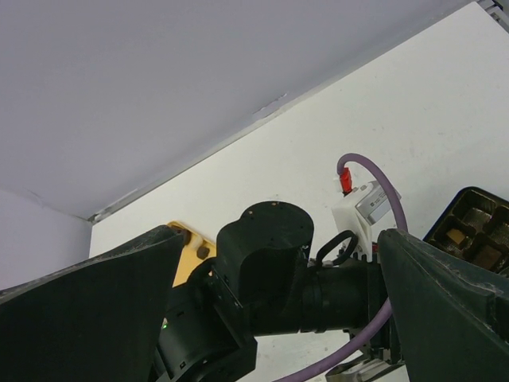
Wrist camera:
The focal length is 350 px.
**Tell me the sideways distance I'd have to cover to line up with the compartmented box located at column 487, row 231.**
Right by 277 millimeters

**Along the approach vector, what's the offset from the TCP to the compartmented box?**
173 millimeters

